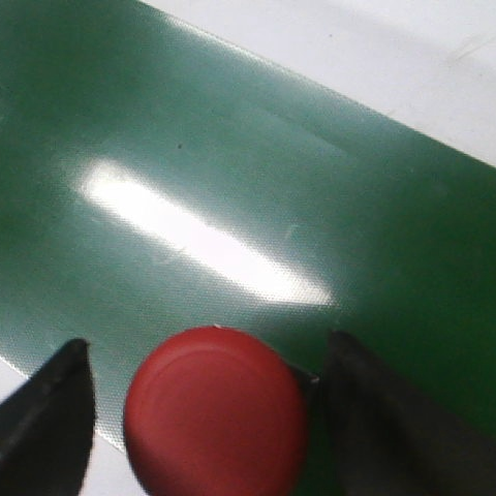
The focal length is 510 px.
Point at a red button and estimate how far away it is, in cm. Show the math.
Position in the image: (215, 410)
Endpoints: (124, 411), (305, 411)
Apparent size = 305 − 124 = 181 px
Actual size ≈ 4.0 cm
Depth = focal length × actual size / apparent size = 510 × 4.0 / 181 = 11.3 cm
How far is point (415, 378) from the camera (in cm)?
16.4
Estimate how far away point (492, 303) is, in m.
0.164
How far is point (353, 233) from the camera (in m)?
0.176
